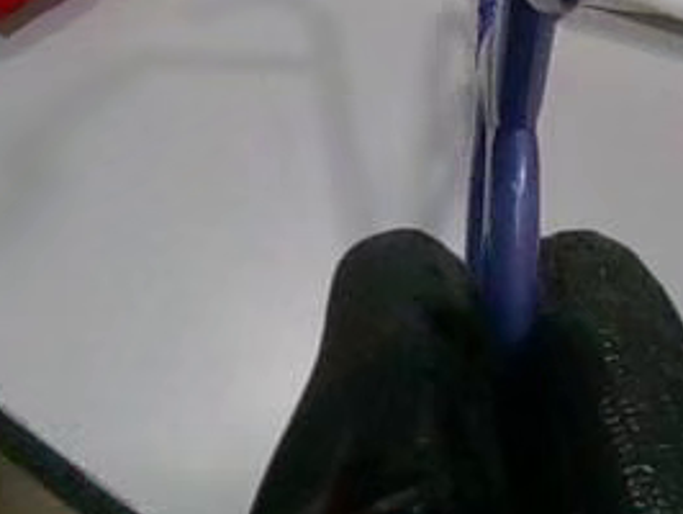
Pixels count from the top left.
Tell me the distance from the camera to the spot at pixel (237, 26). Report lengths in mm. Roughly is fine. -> 256 millimetres
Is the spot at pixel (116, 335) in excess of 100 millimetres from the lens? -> yep
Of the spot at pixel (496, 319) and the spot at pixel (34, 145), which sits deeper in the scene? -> the spot at pixel (34, 145)
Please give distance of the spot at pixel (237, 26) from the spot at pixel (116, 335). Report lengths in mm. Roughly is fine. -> 98 millimetres
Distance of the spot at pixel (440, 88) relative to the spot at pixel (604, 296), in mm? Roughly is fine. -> 171 millimetres
